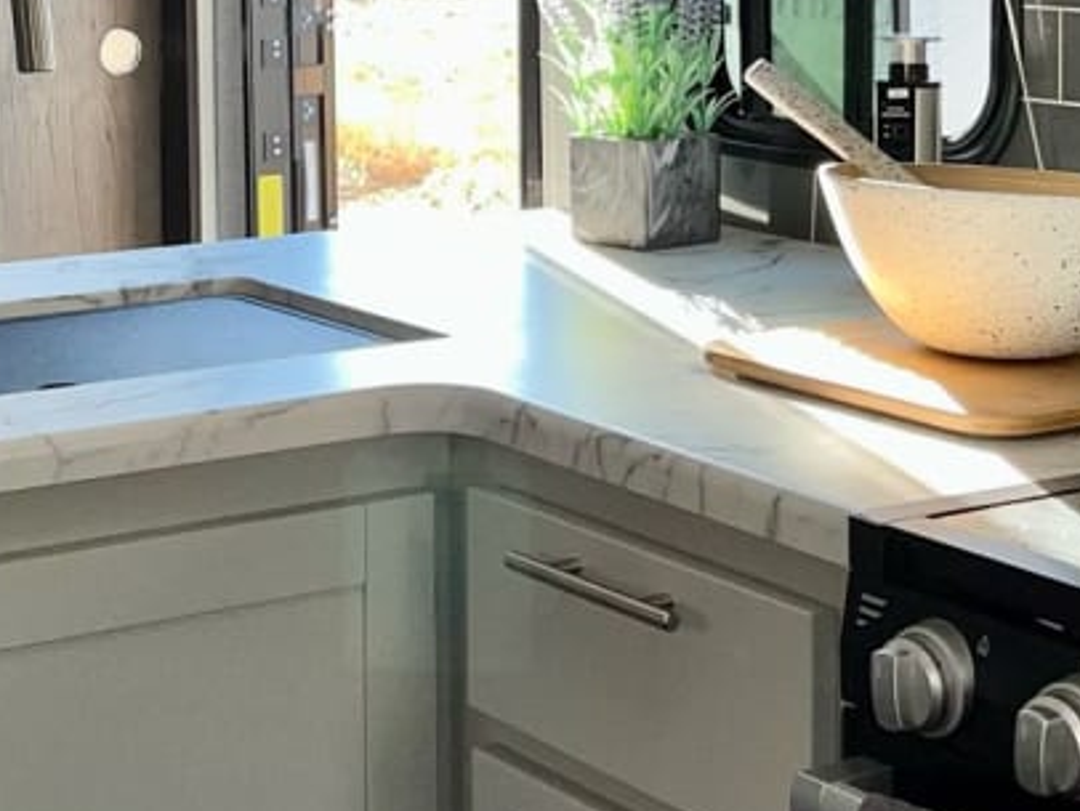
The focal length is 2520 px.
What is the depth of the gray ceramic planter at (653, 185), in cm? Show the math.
Endpoints: (568, 192), (720, 192)
Real size: about 15.8 cm
Apparent size = 720 - 568 = 152 px
Depth = focal length * real size / apparent size = 2520 * 15.8 / 152 = 261.9 cm
